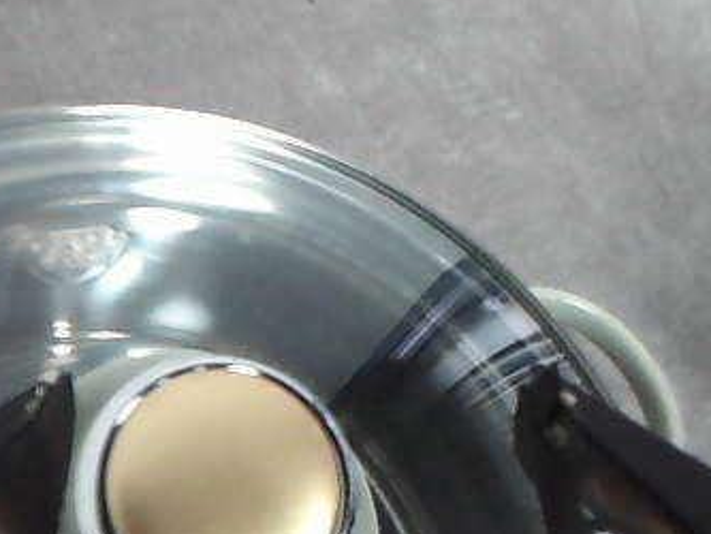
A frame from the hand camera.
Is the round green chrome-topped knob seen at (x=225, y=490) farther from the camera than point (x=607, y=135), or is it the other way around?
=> point (x=607, y=135)
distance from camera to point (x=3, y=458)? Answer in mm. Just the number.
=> 103
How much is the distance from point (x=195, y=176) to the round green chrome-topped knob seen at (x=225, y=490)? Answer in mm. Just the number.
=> 122
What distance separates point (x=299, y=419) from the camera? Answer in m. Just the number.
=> 0.167
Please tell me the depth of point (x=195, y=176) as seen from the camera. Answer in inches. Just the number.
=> 10.2
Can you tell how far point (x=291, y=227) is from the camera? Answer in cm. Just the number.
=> 26.5
